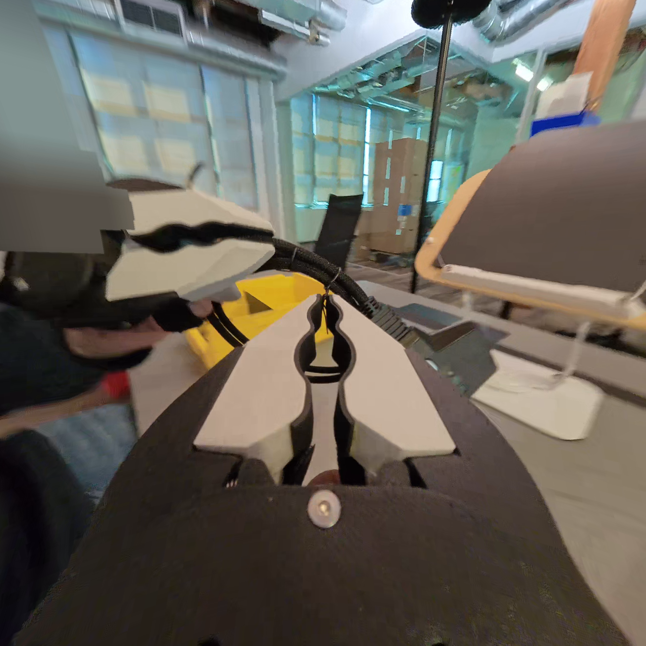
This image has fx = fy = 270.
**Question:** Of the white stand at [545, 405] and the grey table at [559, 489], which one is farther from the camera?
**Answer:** white stand

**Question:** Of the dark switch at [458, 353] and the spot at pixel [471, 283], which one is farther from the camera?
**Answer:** spot at pixel [471, 283]

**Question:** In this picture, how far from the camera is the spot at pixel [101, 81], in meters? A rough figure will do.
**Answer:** 3.50

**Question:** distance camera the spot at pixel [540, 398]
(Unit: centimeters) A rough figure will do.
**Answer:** 40

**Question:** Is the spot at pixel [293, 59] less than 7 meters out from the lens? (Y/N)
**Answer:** Y

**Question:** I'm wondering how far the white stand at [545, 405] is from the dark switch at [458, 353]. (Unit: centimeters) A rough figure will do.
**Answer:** 34

